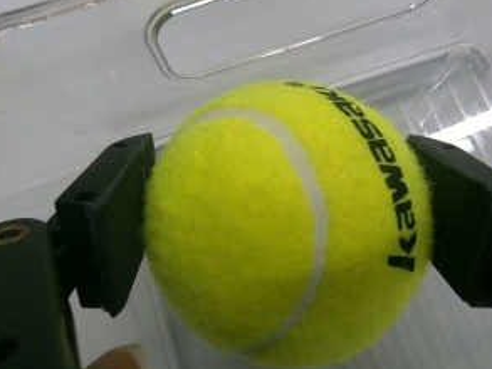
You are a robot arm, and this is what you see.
Guess how far the yellow tennis ball at pixel (x=286, y=225) is from the lens. (Unit: inches) Format: JSON
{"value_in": 2.9}

What's the z-distance of the point at (x=309, y=144) from the camera in inches? Format: JSON
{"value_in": 3.0}

Between the point at (x=7, y=22) and the point at (x=31, y=220), which is further from where the shot was taken? Format: JSON
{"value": "point at (x=7, y=22)"}

Let me know the depth of the point at (x=183, y=352). (Unit: inches) Format: JSON
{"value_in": 4.7}

Which is nearer to the camera, would you say: the point at (x=219, y=22) or the point at (x=236, y=136)? Format: JSON
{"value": "point at (x=236, y=136)"}

More than 2in between the camera and the point at (x=377, y=292)? Format: JSON
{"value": true}

